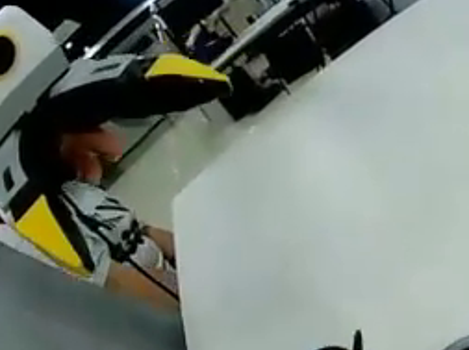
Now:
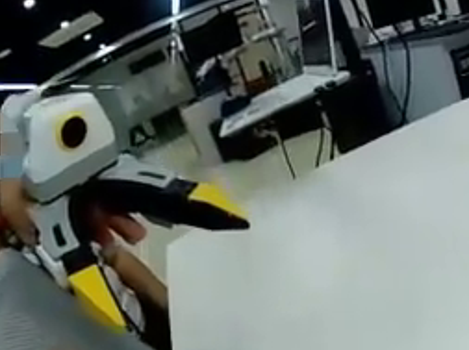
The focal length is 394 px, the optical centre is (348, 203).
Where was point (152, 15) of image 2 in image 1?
[128, 4]
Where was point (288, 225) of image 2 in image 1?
[292, 138]
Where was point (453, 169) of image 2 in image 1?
[452, 38]
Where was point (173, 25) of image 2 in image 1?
[150, 7]
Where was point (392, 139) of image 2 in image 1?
[383, 32]
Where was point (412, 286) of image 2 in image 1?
[429, 157]
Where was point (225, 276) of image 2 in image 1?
[228, 210]
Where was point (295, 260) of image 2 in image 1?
[297, 169]
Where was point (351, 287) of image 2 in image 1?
[359, 179]
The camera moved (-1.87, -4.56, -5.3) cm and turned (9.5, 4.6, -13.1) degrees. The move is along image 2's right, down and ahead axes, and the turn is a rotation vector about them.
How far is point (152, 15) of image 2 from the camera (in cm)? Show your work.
In image 1: (128, 4)
Lens distortion: too large to triangulate
Depth by eye ≈ 430.9 cm
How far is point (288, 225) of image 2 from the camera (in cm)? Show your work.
In image 1: (292, 138)
Lens distortion: small
Without the rotation = (292, 138) rotated by (-9.5, -4.6, 13.1) degrees = (269, 188)
Disparity in y = 188 - 225 = -37 px
Pixels from centre = 188 - 203 = -15 px
Depth = (focal length · move down - pixels from centre · move ahead) / disparity = (394 · (-4.56) - (-15) · (-5.3)) / (-37) = (-1796.64 - 79.5) / (-37) = -1876.14 / (-37) = 50.7 cm
